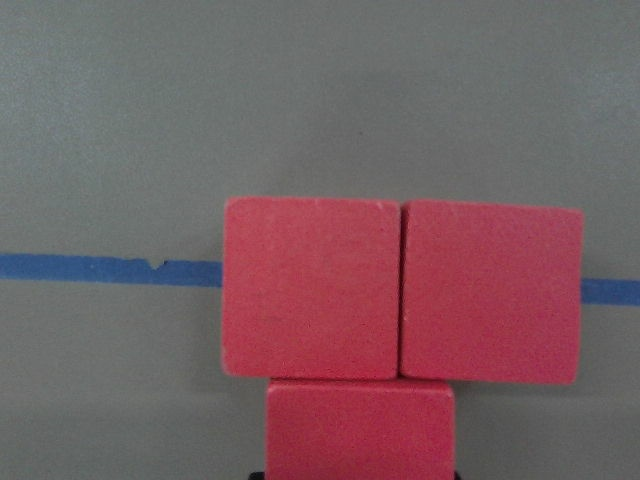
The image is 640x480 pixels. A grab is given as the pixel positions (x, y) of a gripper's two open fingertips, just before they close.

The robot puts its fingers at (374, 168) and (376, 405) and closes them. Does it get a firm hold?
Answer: Yes

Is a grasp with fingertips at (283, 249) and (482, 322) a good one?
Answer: No

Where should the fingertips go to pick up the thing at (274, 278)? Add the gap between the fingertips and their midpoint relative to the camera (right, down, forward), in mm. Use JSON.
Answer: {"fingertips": [[382, 397], [387, 175]], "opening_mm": 77, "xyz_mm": [22, 15, 160]}

